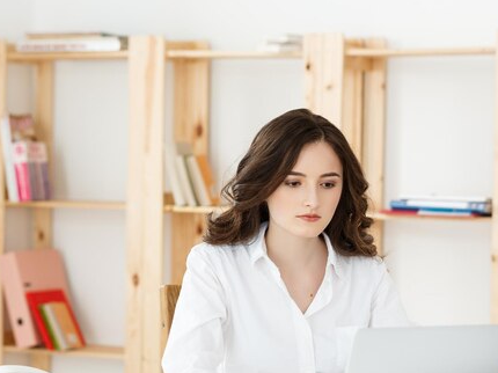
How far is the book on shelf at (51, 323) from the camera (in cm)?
457.0
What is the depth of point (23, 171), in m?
4.51
